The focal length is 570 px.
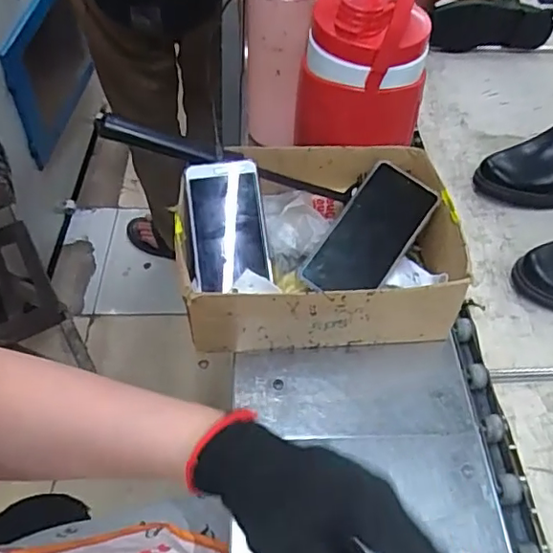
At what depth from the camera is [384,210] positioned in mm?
585

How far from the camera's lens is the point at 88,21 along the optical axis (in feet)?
3.374

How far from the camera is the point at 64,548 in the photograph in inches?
18.74

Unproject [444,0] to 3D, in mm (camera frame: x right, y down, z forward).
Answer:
(315, -517, 1022)

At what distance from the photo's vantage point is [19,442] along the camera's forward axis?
33.5 cm

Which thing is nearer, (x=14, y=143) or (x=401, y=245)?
(x=401, y=245)

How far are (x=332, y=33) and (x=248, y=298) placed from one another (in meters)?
0.295

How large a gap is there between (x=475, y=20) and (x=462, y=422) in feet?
2.480

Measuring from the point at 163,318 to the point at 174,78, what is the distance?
60.5 centimetres

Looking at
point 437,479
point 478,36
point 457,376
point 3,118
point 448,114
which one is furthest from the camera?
point 3,118

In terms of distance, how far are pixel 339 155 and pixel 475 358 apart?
0.883 ft

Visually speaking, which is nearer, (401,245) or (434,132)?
(401,245)

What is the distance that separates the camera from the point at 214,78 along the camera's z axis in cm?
116.0

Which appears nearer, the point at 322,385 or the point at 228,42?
the point at 322,385

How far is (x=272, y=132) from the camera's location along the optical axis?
75.8cm

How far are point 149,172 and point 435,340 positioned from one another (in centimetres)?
97.8

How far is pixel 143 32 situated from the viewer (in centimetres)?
100.1

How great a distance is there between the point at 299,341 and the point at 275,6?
377 millimetres

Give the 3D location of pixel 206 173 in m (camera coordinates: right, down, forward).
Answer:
(-0.073, -0.107, 0.586)

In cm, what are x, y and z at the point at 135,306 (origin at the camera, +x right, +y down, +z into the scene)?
(-36.3, 7.5, 149.2)

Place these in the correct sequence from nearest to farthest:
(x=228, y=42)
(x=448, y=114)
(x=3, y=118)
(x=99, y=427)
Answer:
(x=99, y=427), (x=228, y=42), (x=448, y=114), (x=3, y=118)

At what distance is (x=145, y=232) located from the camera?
5.267 ft

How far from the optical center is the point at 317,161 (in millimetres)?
624
